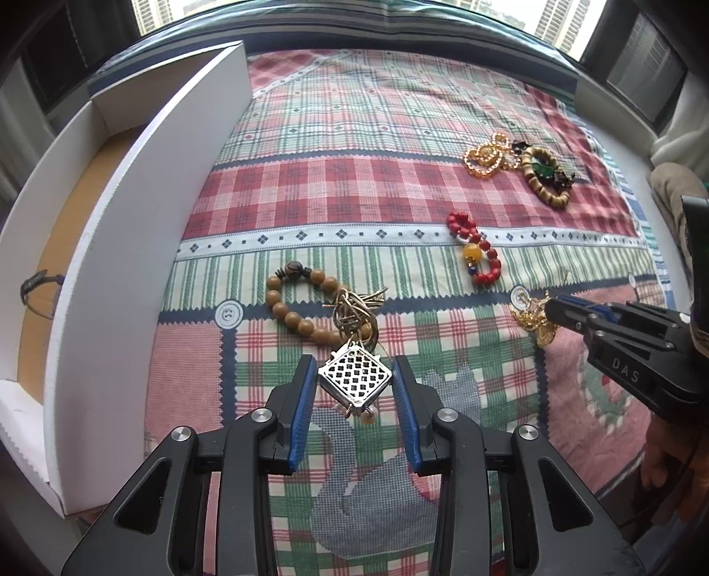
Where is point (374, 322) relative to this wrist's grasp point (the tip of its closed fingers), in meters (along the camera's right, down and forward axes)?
(0.016, -0.014, 0.063)

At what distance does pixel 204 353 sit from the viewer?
17.9 cm

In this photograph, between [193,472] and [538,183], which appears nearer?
[193,472]

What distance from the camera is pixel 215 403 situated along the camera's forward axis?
0.546ft

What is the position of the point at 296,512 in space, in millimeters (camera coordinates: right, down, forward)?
(-38, 149, 140)

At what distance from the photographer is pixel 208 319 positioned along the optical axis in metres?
0.19

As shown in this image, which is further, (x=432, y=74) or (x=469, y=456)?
(x=432, y=74)

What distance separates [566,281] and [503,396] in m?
0.14

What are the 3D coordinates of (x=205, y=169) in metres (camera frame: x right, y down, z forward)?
(-0.151, -0.127, 0.232)

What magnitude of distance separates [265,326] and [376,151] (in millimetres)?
205

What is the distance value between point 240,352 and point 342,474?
4.37 inches

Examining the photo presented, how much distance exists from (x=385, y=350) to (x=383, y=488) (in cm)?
10.0

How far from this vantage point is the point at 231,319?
190mm

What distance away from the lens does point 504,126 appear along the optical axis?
30.4 centimetres

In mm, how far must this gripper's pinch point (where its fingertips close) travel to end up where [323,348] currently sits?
61

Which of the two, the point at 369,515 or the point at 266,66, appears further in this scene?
the point at 266,66

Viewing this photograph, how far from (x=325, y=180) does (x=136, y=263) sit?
179mm

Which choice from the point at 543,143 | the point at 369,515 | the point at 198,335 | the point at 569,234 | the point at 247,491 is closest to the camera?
the point at 247,491

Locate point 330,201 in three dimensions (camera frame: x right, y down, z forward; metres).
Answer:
(-0.019, -0.081, 0.231)

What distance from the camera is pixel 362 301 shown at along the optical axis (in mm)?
198

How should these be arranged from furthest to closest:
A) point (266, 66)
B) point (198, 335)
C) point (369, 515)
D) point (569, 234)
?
point (266, 66)
point (569, 234)
point (198, 335)
point (369, 515)

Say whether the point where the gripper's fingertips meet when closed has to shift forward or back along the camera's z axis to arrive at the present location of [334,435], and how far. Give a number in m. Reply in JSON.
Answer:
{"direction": "forward", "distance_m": 0.035}

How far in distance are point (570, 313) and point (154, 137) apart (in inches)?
12.74

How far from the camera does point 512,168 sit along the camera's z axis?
0.877 ft

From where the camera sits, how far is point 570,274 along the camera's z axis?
0.22m

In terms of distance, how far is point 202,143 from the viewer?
8.38 inches

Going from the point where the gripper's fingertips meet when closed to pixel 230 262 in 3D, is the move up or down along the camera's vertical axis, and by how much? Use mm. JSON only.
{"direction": "up", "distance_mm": 60}
